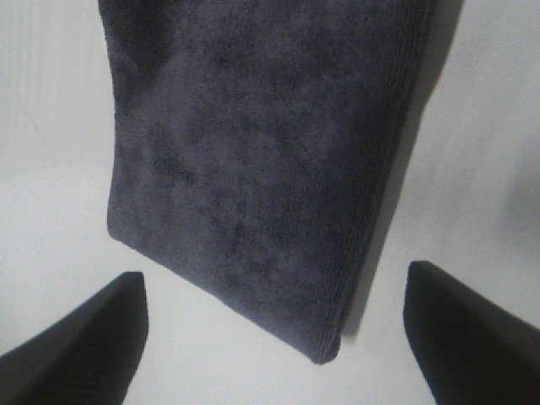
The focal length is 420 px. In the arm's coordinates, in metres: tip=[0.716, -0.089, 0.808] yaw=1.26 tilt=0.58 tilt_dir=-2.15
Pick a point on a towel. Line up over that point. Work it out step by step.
Towel: pixel (259, 110)
Where the gripper would land: (332, 249)
Gap right in the image ≈ -0.033 m
Gap up in the image ≈ 0.051 m
Image right, in the arm's axes = (cos(yaw), sin(yaw)) = (cos(1.26), sin(1.26)) = (0.306, 0.952)
Image up, in the arm's axes = (-sin(yaw), cos(yaw)) = (-0.952, 0.306)
Move = gap right × image right + gap up × image up = -0.033 × (0.306, 0.952) + 0.051 × (-0.952, 0.306) = (-0.059, -0.016) m
New position = tip + move = (0.716, -0.089) + (-0.059, -0.016) = (0.657, -0.105) m
Distance to move = √((-0.059)² + (-0.016)²) = 0.061 m
Already lined up (within 0.02 m)? 0.061 ≥ 0.02, so no
